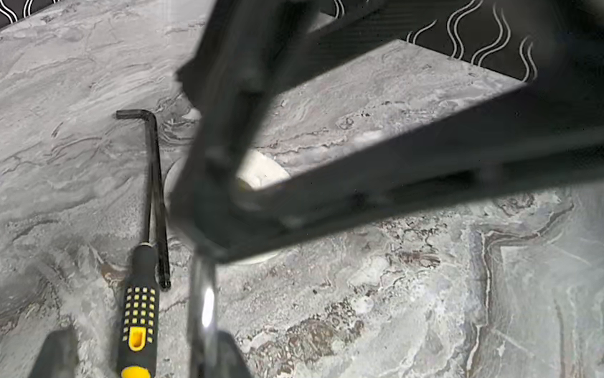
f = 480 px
i need the depth for the surface at (26, 223)
In cm, please. Answer: about 37.5 centimetres
Has the surface at (117, 76) got more than 130 centimetres of space between it and the camera? Answer yes or no. Answer: no
Quick check: how far is the surface at (227, 82) from the surface at (174, 217)? In cm, please. Answer: about 2.6 centimetres
Where along the depth axis is the surface at (227, 82), counting from the camera? In cm, please. Answer: about 7.4 centimetres
How far is the surface at (117, 76) located from the surface at (443, 258)? In cm, please. Answer: about 36.7 centimetres
Please tell me the depth of the surface at (174, 217) as seen from the camera. In cm, please. Answer: about 8.6 centimetres
Looking at this photo, what's the depth of the surface at (443, 258)? In cm, please. Answer: about 45.1 centimetres
Need depth of the surface at (55, 102) from the camera. In cm, please. Answer: about 48.0 centimetres
